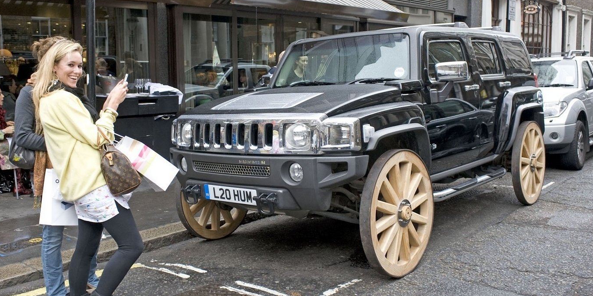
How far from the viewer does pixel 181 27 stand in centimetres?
1018

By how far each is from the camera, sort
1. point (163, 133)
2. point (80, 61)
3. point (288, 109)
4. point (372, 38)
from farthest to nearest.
point (163, 133), point (372, 38), point (288, 109), point (80, 61)

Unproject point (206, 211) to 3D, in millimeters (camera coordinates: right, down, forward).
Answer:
(-821, 586, 5463)

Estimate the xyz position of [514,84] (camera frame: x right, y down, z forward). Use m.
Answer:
(2.48, -0.72, 6.76)

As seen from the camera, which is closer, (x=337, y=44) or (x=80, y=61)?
(x=80, y=61)

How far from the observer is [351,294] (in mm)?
4183

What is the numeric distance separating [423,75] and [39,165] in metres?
3.24

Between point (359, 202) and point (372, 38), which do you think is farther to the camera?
point (372, 38)

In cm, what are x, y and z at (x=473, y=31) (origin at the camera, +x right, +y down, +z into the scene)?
(188, -124, 632)

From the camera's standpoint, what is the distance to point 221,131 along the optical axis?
4535 millimetres

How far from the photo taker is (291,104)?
14.6ft

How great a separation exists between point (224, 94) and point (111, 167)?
8.12 meters

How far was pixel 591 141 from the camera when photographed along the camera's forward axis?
9884 millimetres

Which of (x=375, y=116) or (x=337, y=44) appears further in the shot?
(x=337, y=44)

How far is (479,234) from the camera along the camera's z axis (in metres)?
5.67

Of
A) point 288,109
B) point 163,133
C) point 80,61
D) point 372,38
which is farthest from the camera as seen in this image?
point 163,133

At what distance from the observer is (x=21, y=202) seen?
7.26 meters

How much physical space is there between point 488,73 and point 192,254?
3.60m

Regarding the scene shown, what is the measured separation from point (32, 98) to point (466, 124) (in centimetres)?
389

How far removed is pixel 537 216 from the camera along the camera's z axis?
6336mm

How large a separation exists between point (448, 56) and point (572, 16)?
2656cm

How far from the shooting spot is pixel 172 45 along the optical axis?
10163 millimetres

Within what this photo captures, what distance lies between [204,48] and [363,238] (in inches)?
291
